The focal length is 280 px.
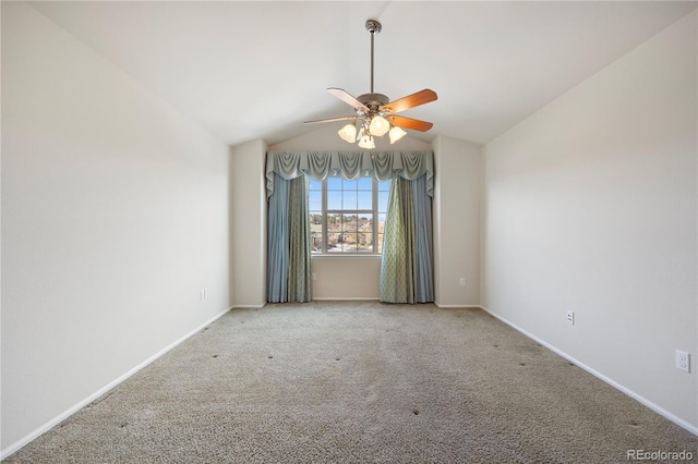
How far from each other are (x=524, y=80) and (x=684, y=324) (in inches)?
81.0

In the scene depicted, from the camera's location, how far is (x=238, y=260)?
400 cm

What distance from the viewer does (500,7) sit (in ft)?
5.84

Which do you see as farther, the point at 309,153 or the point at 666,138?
the point at 309,153

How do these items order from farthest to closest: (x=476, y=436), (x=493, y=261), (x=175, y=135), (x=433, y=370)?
1. (x=493, y=261)
2. (x=175, y=135)
3. (x=433, y=370)
4. (x=476, y=436)

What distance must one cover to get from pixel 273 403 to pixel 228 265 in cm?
245

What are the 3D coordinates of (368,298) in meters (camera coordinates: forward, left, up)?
(4.40, -0.30, -1.05)

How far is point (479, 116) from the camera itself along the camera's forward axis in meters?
3.21

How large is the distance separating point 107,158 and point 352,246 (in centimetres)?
322

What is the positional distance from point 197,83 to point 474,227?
12.1 ft

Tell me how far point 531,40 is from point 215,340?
12.2 ft

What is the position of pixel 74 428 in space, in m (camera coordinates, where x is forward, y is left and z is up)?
(1.58, 1.54, -1.11)

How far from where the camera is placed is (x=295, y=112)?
3.43m

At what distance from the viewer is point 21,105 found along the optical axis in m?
1.47

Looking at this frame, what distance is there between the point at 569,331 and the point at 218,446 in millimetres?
2754

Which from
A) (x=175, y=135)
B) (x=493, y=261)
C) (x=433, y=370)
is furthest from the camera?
(x=493, y=261)

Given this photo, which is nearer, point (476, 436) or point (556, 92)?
point (476, 436)

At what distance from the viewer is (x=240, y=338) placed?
9.55 feet

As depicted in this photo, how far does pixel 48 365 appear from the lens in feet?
5.23

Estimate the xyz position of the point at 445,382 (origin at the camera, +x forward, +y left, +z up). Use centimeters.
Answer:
(205, -70, -110)

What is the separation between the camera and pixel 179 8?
1.71 metres

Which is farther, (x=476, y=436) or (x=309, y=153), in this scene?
(x=309, y=153)

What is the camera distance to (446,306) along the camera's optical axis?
157 inches
